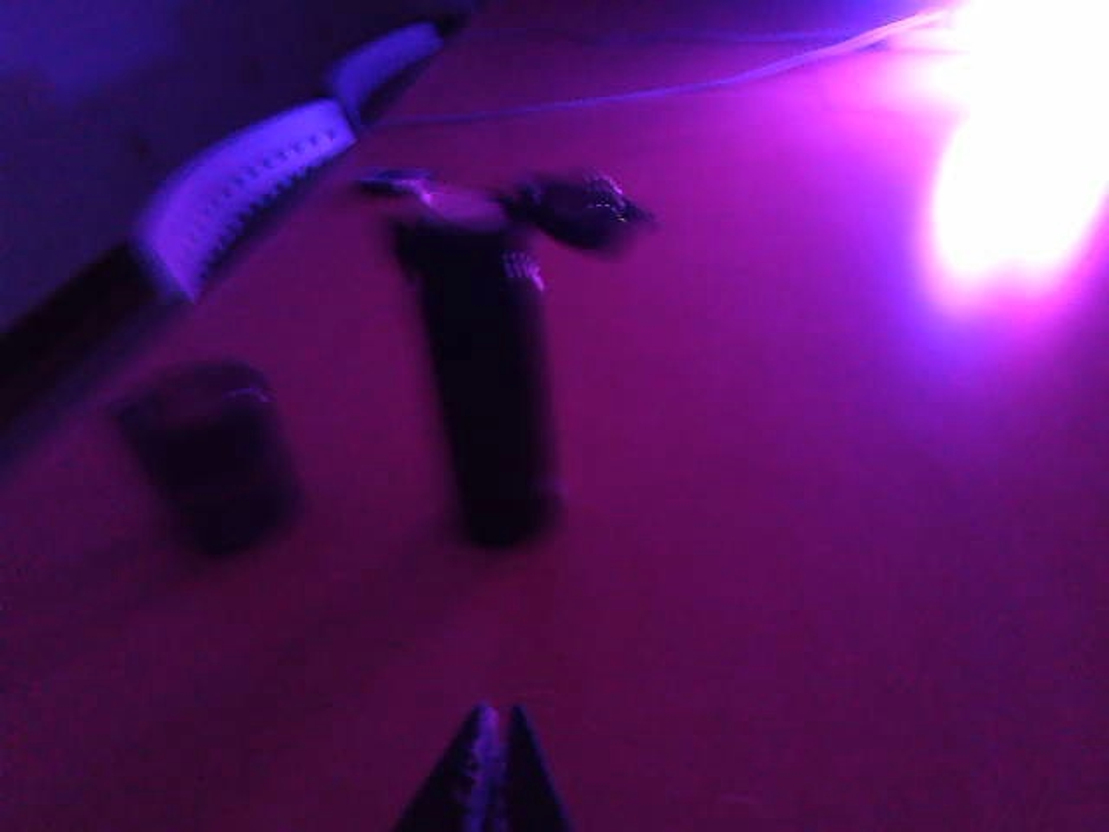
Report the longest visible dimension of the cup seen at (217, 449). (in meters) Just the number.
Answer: 0.115
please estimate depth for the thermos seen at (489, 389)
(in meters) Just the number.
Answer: 0.406
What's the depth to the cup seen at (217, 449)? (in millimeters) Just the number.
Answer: 453
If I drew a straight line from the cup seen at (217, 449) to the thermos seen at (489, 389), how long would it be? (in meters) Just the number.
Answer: 0.170
